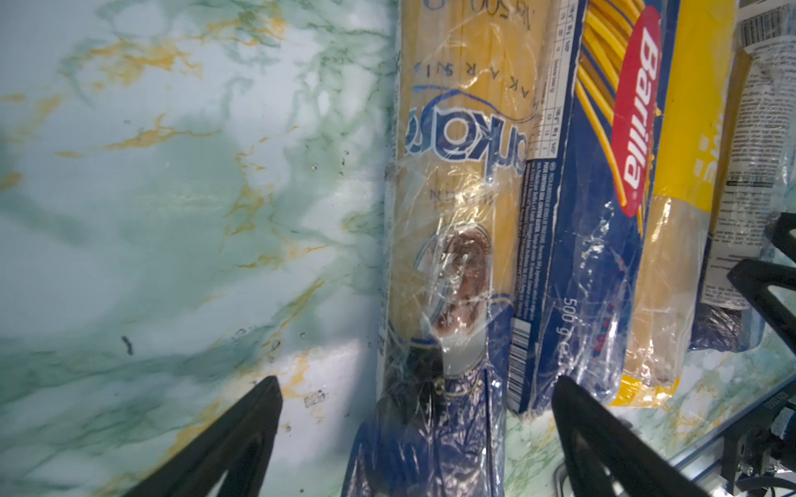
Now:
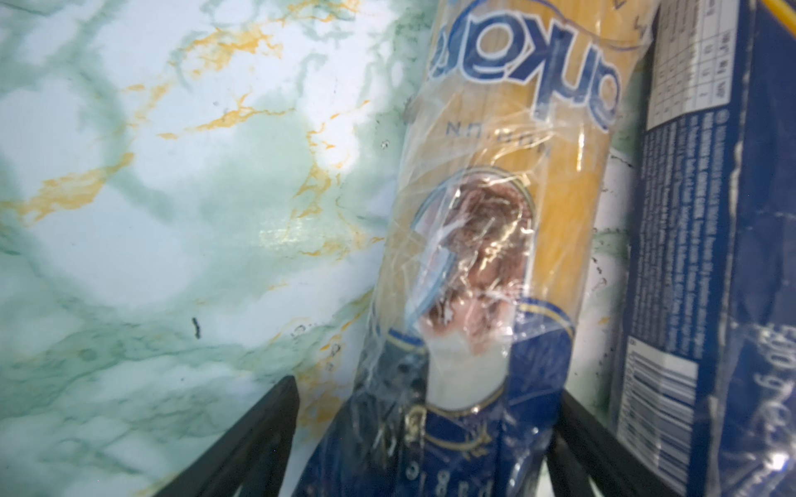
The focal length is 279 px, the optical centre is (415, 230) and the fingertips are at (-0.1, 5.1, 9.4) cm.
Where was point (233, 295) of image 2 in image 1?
[166, 311]
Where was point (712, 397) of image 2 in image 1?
[536, 343]
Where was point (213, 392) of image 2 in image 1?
[153, 399]
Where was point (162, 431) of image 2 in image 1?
[97, 445]
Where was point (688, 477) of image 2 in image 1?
[522, 390]
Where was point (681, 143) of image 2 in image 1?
[531, 179]
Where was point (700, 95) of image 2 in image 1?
[543, 148]
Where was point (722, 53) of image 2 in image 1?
[556, 122]
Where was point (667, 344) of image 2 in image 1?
[517, 312]
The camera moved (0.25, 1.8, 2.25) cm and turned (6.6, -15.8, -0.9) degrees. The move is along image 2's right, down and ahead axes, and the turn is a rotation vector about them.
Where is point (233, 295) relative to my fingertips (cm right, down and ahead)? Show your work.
Match in image 1: (166, 311)
Lens distortion: small
Corrected for the turn = (166, 311) rotated by (-6.6, 15.8, 0.9) degrees = (272, 327)
Shift in x = 272 − 233 = 39 px
Pixels from centre = 272 − 415 = -143 px
Depth = (focal length × move right − pixels from centre × move ahead) / shift = (279 × 0.25 − (-143) × 2.25) / 39 = (69.75 − (-321.75)) / 39 = 391.5 / 39 = 10.0 cm
Right of the camera ≈ -6.6 cm
Down from the camera ≈ 2.2 cm
From the fingertips = (right, down, depth) − fingertips = (-6.6, 2.2, 10.0) − (-0.1, 5.1, 9.4) = (-6.5, -2.9, 0.6) cm
Would the fingertips close on that exact spot? no
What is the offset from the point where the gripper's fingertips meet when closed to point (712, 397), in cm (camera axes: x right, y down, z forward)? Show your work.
Match in image 1: (536, 343)
Lens distortion: small
Corrected for the turn = (536, 343) rotated by (-6.6, 15.8, 0.9) degrees = (653, 412)
Shift in x = 653 − 712 = -59 px
Pixels from centre = 653 − 415 = 238 px
Depth = (focal length × move right − pixels from centre × move ahead) / shift = (279 × 0.25 − 238 × 2.25) / (-59) = (69.75 − 535.5) / (-59) = -465.75 / (-59) = 7.9 cm
Right of the camera ≈ 8.4 cm
Down from the camera ≈ 4.5 cm
From the fingertips = (right, down, depth) − fingertips = (8.4, 4.5, 7.9) − (-0.1, 5.1, 9.4) = (8.5, -0.6, -1.5) cm
Would the fingertips close on that exact spot? no
